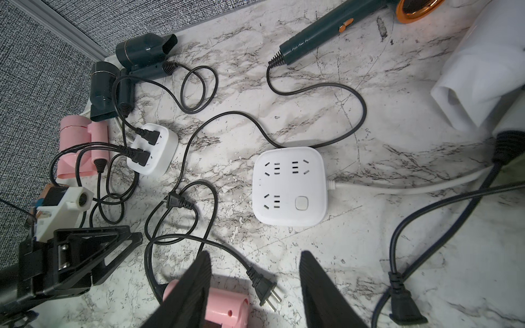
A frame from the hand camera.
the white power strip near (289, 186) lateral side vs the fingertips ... right
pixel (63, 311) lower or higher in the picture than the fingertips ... lower
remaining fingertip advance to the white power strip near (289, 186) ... 0.14 meters
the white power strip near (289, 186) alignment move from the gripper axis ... right 0.04 meters / down 0.05 meters
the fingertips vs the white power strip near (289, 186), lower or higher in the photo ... lower
